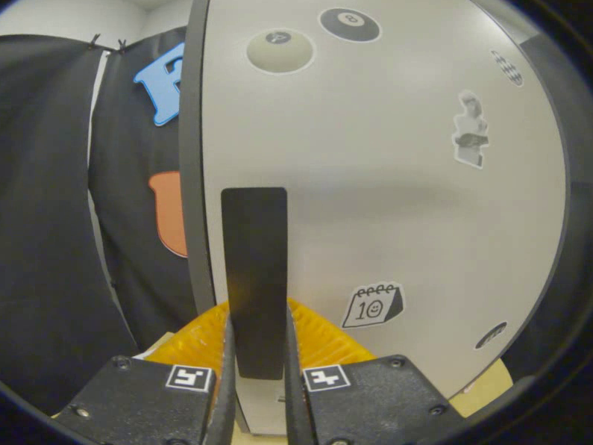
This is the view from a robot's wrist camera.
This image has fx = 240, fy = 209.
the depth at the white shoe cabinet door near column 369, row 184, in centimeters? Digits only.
14.3
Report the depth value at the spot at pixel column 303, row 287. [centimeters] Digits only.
15.6
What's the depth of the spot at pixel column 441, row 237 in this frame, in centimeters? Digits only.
15.2
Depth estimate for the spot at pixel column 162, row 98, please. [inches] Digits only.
28.9
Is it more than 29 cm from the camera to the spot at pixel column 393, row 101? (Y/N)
N
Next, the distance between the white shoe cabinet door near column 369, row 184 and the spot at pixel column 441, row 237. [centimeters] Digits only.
7.1
